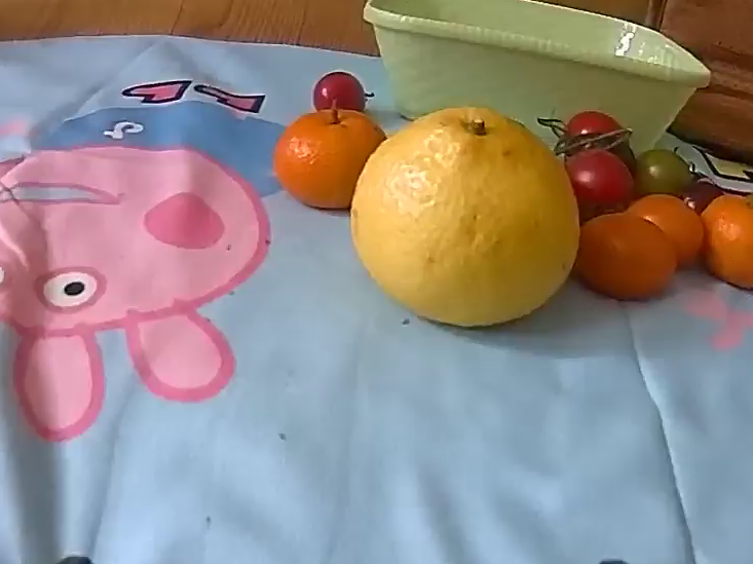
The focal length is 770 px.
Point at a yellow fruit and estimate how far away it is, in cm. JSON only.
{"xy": [463, 207], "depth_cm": 19.8}
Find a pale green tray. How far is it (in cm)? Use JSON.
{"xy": [520, 59], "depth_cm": 32.1}
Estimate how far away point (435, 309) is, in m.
0.215
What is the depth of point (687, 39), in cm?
46.8
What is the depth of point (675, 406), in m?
0.206
